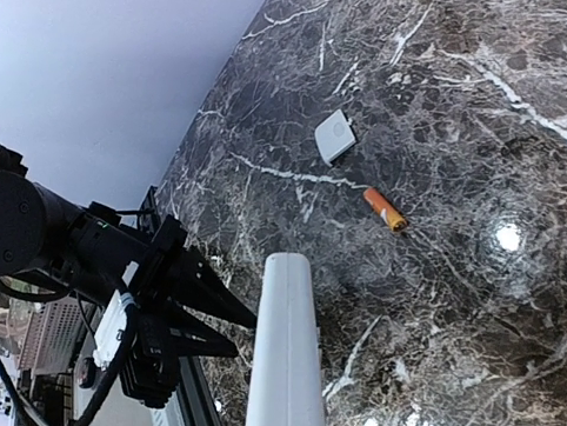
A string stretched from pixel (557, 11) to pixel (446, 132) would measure 11.8 cm.
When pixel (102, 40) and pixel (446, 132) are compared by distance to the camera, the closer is pixel (446, 132).
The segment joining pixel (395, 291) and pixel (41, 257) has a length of 20.8 cm.
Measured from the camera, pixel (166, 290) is 25.9 cm away.
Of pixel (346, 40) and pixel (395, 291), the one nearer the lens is pixel (395, 291).
